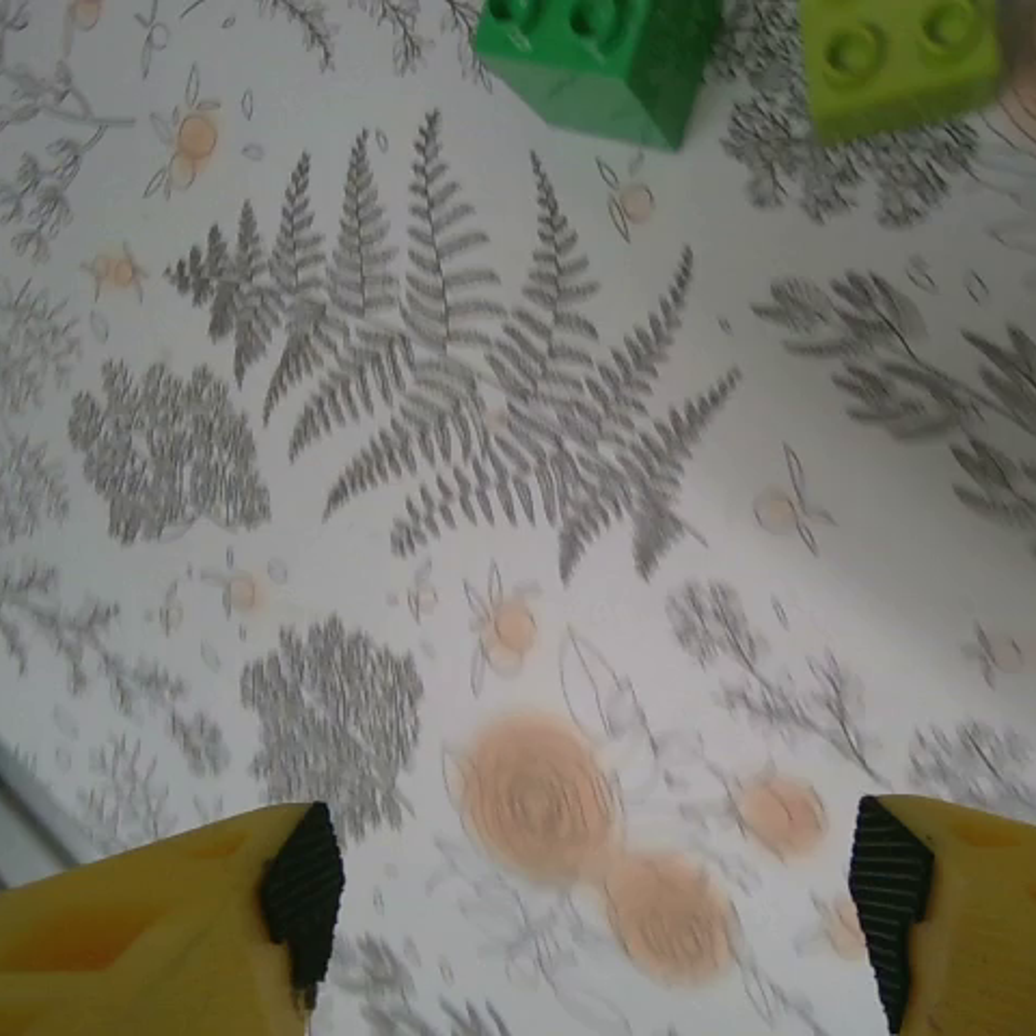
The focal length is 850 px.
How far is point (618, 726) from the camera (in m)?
0.194
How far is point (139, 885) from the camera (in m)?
0.072
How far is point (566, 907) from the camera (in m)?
0.202
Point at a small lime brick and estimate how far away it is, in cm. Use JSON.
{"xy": [890, 63], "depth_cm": 14.6}
